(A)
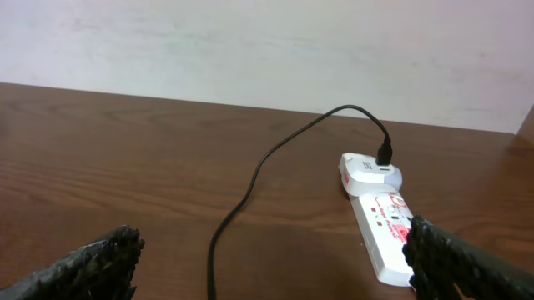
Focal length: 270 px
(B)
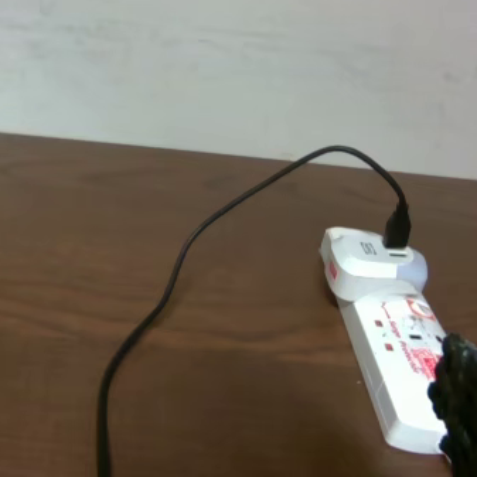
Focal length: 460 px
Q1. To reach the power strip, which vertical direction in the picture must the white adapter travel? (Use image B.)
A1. down

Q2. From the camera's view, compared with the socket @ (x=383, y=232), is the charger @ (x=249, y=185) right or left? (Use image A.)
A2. left

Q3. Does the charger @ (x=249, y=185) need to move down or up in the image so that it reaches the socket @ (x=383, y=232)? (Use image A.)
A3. down

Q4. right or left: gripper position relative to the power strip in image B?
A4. left

